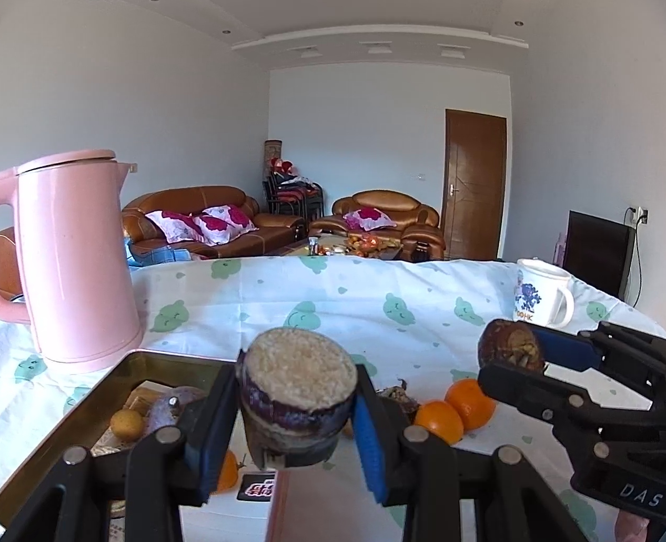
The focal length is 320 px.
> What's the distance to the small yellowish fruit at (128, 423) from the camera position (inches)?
about 7.0 inches
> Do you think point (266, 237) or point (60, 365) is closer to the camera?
point (60, 365)
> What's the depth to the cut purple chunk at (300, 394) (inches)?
about 3.5 inches
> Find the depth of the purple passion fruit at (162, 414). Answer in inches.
about 6.7 inches
